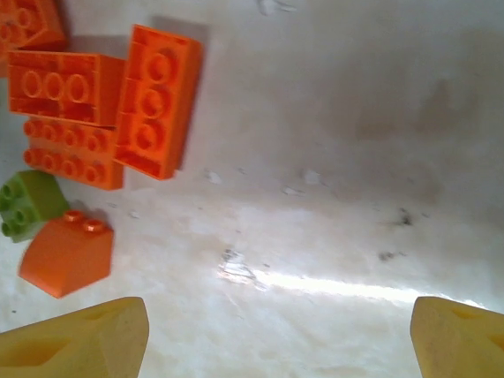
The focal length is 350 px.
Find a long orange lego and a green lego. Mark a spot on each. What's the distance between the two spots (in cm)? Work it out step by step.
Long orange lego: at (164, 60), depth ≈ 15.5 cm
Green lego: at (31, 199), depth ≈ 19.0 cm
Difference across the image ≈ 10.7 cm
Depth difference = 19.0 − 15.5 = 3.5 cm
Straight-line distance = √(difference across the image² + depth difference²) = √(10.7² + 3.5²) = 11.3 cm
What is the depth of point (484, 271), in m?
0.125
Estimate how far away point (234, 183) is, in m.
0.160
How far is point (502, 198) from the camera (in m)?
0.120
